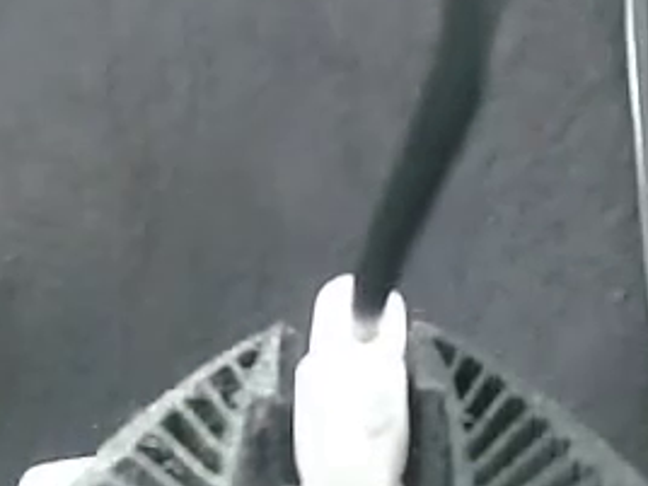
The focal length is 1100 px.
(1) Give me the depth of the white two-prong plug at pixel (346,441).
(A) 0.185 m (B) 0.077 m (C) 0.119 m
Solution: C
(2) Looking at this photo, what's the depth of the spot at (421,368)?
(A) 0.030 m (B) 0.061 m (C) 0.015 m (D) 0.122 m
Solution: D
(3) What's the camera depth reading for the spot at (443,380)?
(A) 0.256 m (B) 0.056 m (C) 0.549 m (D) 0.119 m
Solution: D
